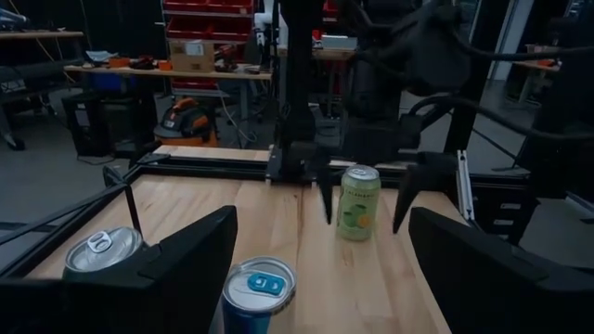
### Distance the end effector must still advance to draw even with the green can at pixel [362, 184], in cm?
35.2 cm

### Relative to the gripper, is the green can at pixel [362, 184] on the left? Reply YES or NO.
NO

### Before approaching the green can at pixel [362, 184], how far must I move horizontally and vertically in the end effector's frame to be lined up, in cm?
9.1 cm right / 13.2 cm down

